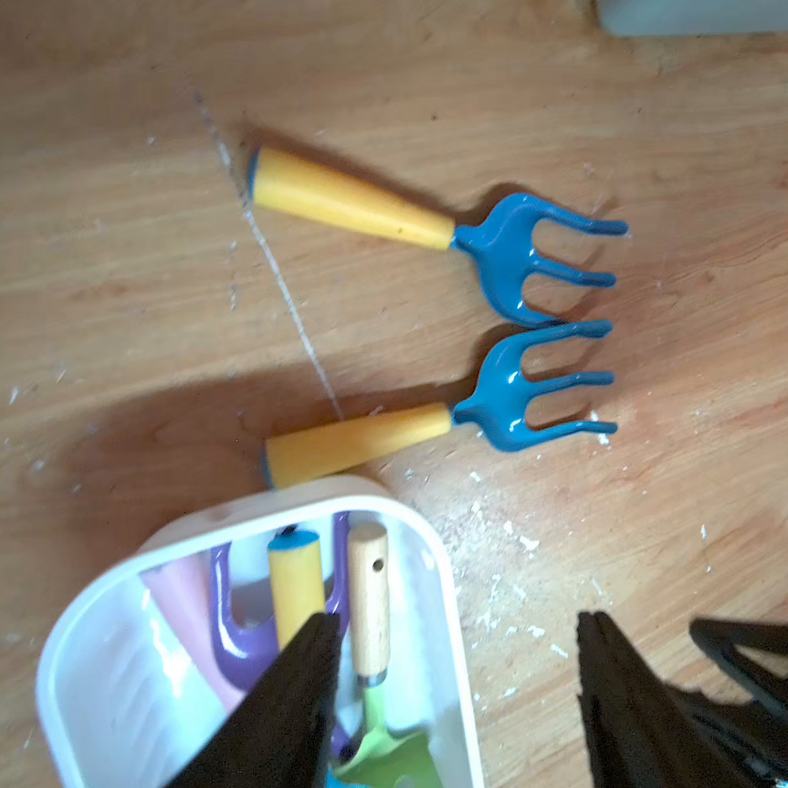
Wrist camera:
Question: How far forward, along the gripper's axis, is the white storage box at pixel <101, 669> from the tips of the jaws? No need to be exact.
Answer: 57 millimetres

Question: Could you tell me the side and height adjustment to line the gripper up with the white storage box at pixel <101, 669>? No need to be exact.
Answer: left by 153 millimetres; down by 104 millimetres

